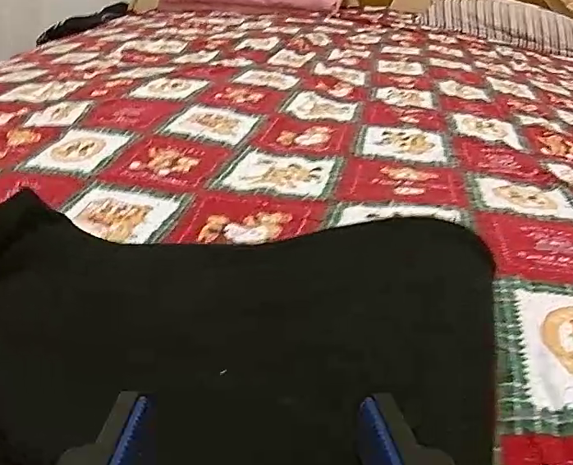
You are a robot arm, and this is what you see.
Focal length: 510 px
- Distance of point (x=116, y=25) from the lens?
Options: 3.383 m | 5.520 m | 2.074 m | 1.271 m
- 1.271 m
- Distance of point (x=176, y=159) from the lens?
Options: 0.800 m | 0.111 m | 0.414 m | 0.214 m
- 0.414 m
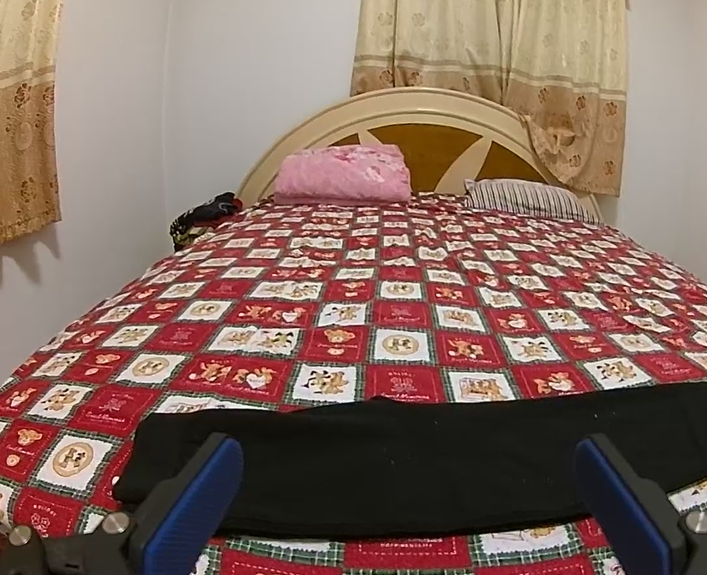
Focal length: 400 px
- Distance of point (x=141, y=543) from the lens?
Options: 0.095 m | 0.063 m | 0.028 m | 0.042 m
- 0.063 m
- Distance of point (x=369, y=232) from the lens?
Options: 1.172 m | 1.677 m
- 1.172 m
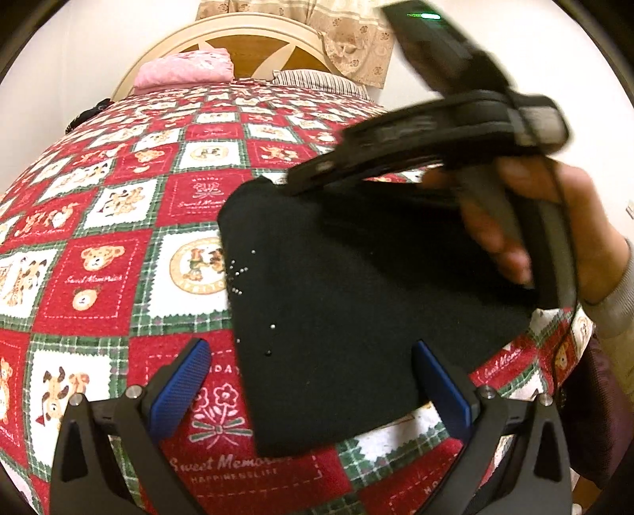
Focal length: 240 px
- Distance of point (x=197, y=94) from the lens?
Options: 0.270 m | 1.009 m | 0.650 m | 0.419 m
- 0.650 m
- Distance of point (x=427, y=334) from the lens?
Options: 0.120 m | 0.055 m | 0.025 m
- 0.120 m
